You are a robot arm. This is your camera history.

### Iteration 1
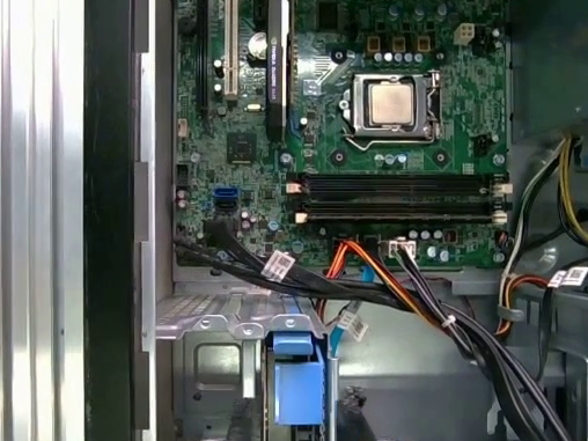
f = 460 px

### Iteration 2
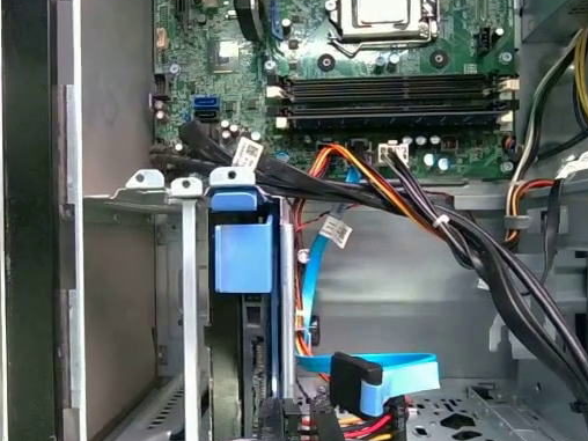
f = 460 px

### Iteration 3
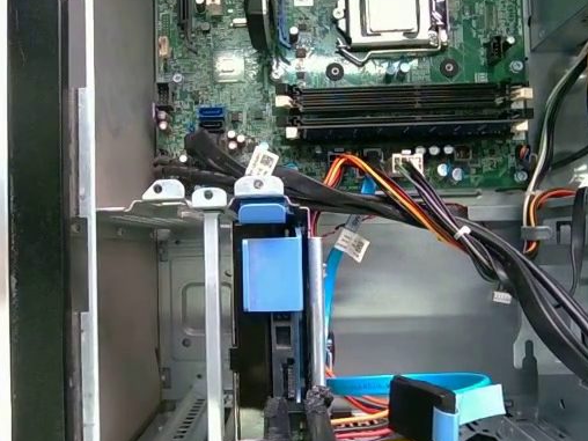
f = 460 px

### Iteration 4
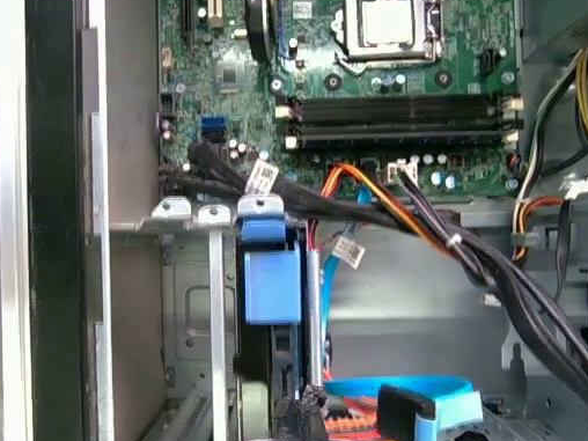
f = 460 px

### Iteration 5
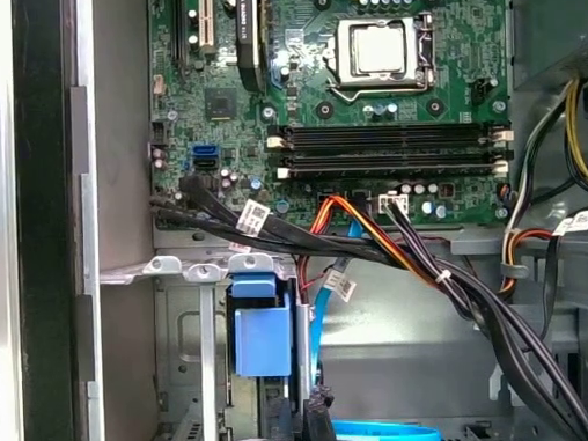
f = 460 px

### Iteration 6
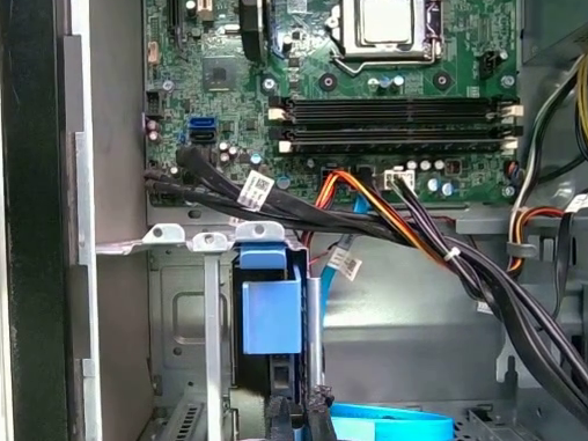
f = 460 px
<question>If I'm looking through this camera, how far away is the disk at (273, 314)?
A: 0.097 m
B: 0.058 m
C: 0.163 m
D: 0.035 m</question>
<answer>C</answer>
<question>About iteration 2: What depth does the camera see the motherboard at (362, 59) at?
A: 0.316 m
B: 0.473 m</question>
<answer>A</answer>
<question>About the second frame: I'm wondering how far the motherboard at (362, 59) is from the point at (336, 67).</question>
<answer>0.019 m</answer>
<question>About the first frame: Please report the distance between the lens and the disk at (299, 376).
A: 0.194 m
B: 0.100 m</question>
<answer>A</answer>
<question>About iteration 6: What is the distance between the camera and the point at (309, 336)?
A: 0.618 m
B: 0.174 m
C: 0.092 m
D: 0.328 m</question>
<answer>B</answer>
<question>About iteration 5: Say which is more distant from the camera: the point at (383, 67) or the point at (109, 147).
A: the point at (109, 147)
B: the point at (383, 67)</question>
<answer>B</answer>
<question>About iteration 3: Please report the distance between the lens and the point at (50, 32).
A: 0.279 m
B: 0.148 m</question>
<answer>B</answer>
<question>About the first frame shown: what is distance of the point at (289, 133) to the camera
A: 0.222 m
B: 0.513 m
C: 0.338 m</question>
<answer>C</answer>
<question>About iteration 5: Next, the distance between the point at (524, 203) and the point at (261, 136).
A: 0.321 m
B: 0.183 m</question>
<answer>B</answer>
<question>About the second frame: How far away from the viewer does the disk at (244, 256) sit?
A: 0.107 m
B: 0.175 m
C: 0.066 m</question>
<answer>B</answer>
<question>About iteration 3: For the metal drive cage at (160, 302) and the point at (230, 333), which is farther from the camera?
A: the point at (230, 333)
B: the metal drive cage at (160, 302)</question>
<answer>B</answer>
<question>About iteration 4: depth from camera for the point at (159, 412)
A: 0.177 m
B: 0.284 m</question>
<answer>B</answer>
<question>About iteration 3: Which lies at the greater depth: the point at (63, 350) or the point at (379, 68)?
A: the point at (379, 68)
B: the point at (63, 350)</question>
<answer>A</answer>
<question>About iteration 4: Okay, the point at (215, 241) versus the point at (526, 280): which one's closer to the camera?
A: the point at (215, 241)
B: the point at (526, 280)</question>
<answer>A</answer>
